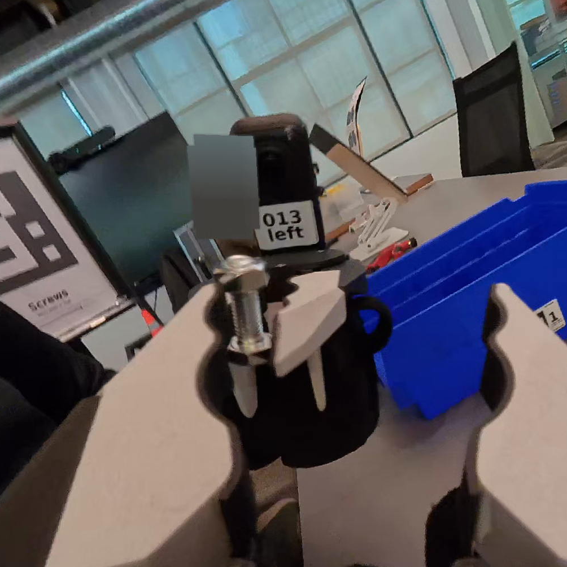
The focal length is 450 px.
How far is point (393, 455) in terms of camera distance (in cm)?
38.3

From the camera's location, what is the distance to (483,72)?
5.413ft

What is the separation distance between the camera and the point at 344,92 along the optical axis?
16.742ft

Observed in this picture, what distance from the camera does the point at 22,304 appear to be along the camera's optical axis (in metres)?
0.692

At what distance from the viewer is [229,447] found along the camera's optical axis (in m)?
0.077

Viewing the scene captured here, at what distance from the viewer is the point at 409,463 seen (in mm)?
361

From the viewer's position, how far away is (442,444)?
0.358m

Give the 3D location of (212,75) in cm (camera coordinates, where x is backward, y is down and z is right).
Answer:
(-504.8, -207.8, -63.9)

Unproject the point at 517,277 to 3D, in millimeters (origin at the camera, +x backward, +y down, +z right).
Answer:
(-361, -5, 201)

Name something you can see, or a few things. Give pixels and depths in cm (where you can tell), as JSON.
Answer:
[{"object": "blue bin", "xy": [520, 283]}, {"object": "bolt", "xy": [244, 313], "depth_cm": 16.4}]

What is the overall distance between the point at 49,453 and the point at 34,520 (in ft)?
0.043

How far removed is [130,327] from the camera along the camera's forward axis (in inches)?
179.72
